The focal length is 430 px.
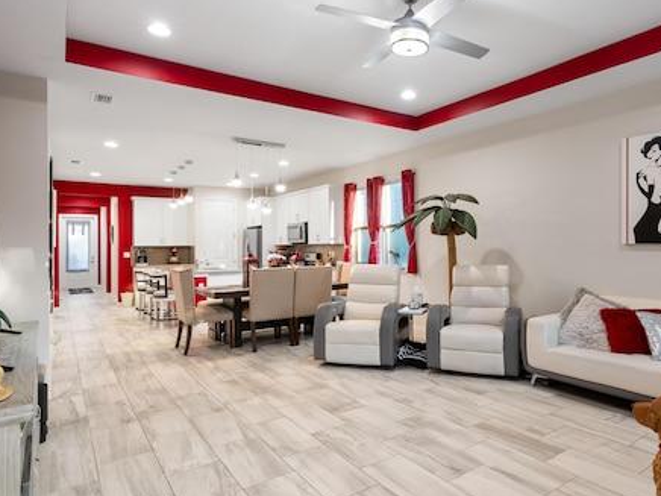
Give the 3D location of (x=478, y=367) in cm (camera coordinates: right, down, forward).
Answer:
(132, 106, 373)

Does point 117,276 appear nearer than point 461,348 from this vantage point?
No

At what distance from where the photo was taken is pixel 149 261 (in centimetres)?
1048

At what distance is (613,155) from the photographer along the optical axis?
363cm

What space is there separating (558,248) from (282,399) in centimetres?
296

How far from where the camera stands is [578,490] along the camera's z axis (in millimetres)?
1984

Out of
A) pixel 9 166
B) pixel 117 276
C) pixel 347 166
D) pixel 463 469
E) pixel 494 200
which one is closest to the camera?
pixel 463 469

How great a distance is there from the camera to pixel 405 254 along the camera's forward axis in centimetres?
623

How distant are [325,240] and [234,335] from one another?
3.11 metres

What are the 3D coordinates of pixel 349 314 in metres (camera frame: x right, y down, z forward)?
(0.23, 0.72, 4.73)

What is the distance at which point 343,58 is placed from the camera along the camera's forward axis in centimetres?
350

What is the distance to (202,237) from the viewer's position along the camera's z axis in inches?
393

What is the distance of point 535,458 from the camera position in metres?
2.31

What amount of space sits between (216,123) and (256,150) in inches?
59.1

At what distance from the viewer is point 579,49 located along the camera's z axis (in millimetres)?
3178

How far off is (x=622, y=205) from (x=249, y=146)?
4587 millimetres

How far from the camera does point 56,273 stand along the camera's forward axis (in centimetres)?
988

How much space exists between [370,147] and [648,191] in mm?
3477

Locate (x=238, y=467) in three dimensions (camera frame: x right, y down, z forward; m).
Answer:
(-0.48, 1.19, 2.44)

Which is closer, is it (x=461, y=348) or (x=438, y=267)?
(x=461, y=348)

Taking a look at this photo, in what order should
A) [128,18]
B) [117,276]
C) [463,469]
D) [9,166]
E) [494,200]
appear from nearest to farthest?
[463,469] → [128,18] → [9,166] → [494,200] → [117,276]

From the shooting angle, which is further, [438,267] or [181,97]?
[438,267]

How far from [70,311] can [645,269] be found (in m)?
9.05
